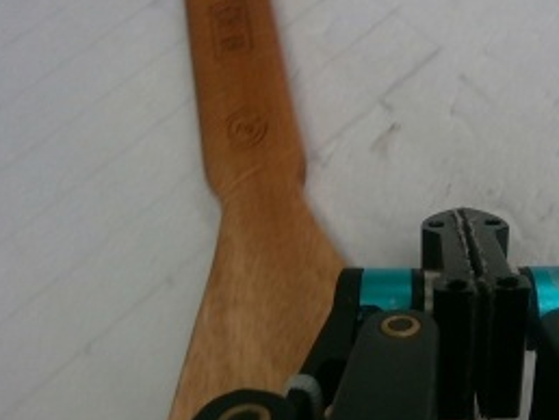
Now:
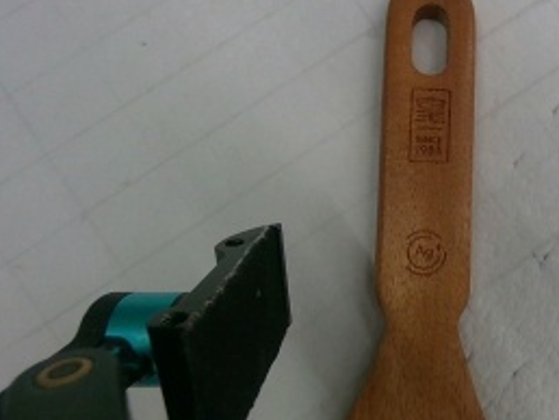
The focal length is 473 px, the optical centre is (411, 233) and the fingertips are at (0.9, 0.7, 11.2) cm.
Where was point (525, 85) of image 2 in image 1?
[296, 15]
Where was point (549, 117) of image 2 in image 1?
[320, 36]
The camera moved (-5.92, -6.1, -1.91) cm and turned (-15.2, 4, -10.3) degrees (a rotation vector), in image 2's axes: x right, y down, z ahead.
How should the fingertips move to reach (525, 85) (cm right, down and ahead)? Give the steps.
In image 1: (296, 15)
Lens distortion: small
With the camera's turn undone = (296, 15) rotated by (15.2, -4, 10.3) degrees = (297, -195)
Disparity in y = -195 - 85 = -280 px
Pixels from centre = -195 - 233 = -428 px
Depth = (focal length · move down - pixels from centre · move ahead) / disparity = (473 · (-6.1) - (-428) · (-1.91)) / (-280) = (-2885.3 - 817.48) / (-280) = -3702.78 / (-280) = 13.2 cm
Right of the camera = (x - centre x) · depth / focal length = (525 - 411) · 13.2 / 473 = 3.2 cm
Down from the camera = (y - centre y) · depth / focal length = (85 - 233) · 13.2 / 473 = -4.1 cm
Offset = (right, down, depth) - fingertips = (3.2, -4.1, 13.2) - (0.9, 0.7, 11.2) = (2.3, -4.8, 2.0) cm
Is that point where the fingertips would close? no
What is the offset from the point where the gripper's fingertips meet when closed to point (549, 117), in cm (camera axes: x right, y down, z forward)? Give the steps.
In image 1: (320, 36)
Lens distortion: small
With the camera's turn undone = (320, 36) rotated by (15.2, -4, 10.3) degrees = (323, -158)
Disparity in y = -158 - 117 = -275 px
Pixels from centre = -158 - 233 = -391 px
Depth = (focal length · move down - pixels from centre · move ahead) / disparity = (473 · (-6.1) - (-391) · (-1.91)) / (-275) = (-2885.3 - 746.81) / (-275) = -3632.11 / (-275) = 13.2 cm
Right of the camera = (x - centre x) · depth / focal length = (549 - 411) · 13.2 / 473 = 3.9 cm
Down from the camera = (y - centre y) · depth / focal length = (117 - 233) · 13.2 / 473 = -3.2 cm
Offset = (right, down, depth) - fingertips = (3.9, -3.2, 13.2) - (0.9, 0.7, 11.2) = (3.0, -3.9, 2.0) cm
Is that point where the fingertips would close? no
